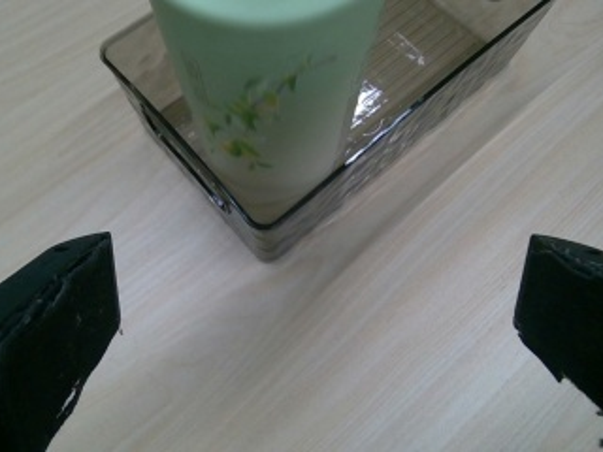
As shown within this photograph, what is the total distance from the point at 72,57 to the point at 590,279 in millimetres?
374

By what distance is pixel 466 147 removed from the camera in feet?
1.003

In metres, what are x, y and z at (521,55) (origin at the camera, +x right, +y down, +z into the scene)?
(0.175, -0.137, 0.335)

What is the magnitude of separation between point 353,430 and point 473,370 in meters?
0.083

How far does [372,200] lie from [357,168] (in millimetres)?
65

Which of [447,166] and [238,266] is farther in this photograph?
[447,166]

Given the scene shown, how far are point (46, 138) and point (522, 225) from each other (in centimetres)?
35.0

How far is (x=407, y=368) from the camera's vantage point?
25.4cm

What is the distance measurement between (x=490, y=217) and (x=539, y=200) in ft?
0.126

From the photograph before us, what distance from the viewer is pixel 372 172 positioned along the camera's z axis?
26.9 centimetres

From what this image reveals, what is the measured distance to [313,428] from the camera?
0.792ft

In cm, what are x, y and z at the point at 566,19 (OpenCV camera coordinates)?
(22.0, -17.2, 35.1)

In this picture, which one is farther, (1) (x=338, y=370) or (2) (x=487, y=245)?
(2) (x=487, y=245)

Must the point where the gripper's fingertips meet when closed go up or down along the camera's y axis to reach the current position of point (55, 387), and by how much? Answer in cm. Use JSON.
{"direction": "down", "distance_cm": 1.9}

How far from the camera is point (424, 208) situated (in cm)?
28.9

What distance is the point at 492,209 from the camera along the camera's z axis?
0.951ft

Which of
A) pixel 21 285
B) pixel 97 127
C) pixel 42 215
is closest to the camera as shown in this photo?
pixel 21 285

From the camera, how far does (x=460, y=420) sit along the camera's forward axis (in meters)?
0.245

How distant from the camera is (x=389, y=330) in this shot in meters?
0.261

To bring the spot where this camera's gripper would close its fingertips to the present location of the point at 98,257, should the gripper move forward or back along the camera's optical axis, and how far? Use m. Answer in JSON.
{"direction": "back", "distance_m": 0.034}

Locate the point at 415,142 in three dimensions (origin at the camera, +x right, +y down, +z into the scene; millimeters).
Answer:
(82, -60, 299)

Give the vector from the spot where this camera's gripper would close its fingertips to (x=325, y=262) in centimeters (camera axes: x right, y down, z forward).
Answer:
(1.2, 1.7, 16.0)

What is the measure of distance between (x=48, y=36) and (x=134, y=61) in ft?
0.453

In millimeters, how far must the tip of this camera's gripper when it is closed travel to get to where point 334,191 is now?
121

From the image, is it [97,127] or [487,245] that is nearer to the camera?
[487,245]

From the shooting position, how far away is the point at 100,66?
320 mm

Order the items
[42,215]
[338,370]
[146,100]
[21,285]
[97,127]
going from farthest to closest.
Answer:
[97,127], [42,215], [338,370], [146,100], [21,285]
